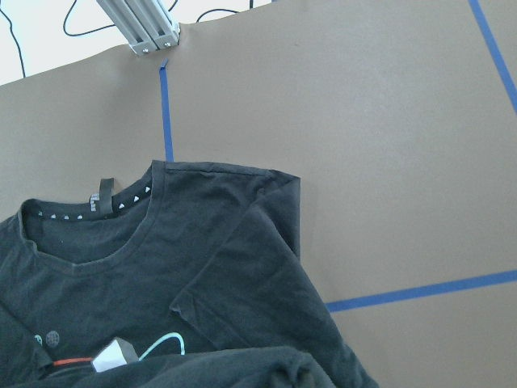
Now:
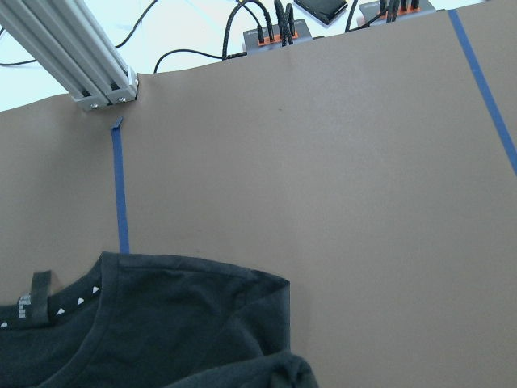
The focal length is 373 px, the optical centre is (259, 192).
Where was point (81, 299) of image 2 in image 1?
[136, 197]
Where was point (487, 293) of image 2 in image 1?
[471, 183]
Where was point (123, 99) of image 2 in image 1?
[168, 44]
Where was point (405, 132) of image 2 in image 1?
[405, 56]
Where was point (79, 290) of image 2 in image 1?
[135, 190]
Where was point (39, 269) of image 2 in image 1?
[105, 177]
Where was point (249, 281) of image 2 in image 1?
[267, 178]
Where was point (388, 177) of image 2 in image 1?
[388, 94]
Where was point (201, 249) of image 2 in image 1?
[230, 157]
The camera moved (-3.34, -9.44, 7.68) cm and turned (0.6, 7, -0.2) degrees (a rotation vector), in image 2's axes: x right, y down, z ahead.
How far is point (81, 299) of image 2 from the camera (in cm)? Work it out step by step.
In image 1: (136, 197)
Lens distortion: small
With the camera's turn undone = (136, 197) rotated by (-0.6, -7, 0.2) degrees = (83, 201)
Disparity in y = 201 - 299 = -98 px
Pixels from centre = 201 - 192 = 9 px
Depth = (focal length × move down - pixels from centre × move ahead) / disparity = (373 × (-9.44) - 9 × 7.68) / (-98) = (-3521.12 - 69.12) / (-98) = -3590.24 / (-98) = 36.6 cm
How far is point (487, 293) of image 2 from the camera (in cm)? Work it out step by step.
In image 1: (471, 183)
Lens distortion: small
With the camera's turn undone = (471, 183) rotated by (-0.6, -7, 0.2) degrees = (414, 188)
Disparity in y = 188 - 293 = -105 px
Pixels from centre = 188 - 192 = -4 px
Depth = (focal length × move down - pixels from centre × move ahead) / disparity = (373 × (-9.44) - (-4) × 7.68) / (-105) = (-3521.12 - (-30.72)) / (-105) = -3490.4 / (-105) = 33.2 cm
